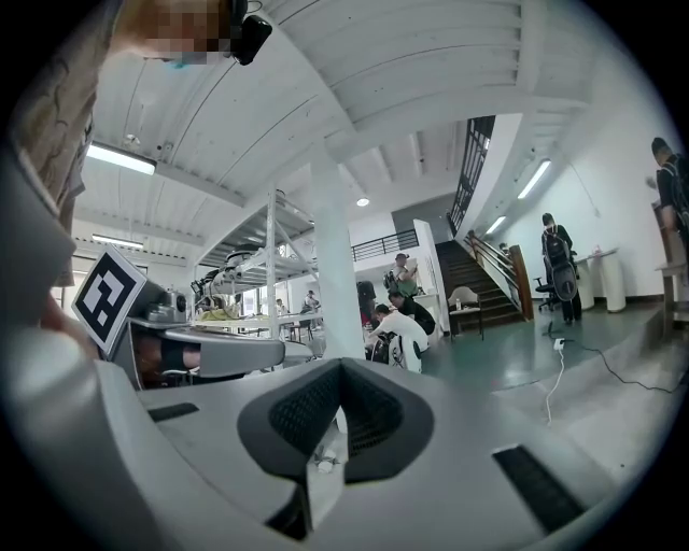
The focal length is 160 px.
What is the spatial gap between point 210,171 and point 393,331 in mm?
2778

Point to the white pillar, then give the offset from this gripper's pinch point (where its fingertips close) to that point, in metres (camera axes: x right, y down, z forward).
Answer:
(336, 268), offset (-0.045, -0.100, 1.056)

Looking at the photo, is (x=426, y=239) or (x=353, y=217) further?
(x=353, y=217)

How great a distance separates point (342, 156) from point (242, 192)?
1484mm

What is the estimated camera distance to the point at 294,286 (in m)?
7.018

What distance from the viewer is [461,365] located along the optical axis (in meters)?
1.179

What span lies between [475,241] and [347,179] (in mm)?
4286

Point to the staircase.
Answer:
[489, 284]

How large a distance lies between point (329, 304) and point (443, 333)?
2.107 meters

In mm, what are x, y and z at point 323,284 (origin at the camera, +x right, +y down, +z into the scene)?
(-148, 71, 1189)

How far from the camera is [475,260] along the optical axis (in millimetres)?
3520

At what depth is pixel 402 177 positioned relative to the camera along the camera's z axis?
5606 mm

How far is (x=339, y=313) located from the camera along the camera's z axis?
3.634 feet

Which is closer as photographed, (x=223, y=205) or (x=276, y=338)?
(x=276, y=338)

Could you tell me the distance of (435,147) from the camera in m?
4.116

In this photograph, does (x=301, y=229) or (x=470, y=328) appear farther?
(x=470, y=328)

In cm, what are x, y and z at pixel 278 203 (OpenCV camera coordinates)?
(-46.1, -50.4, 105.2)

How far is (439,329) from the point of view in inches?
91.77

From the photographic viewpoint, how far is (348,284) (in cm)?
122.4
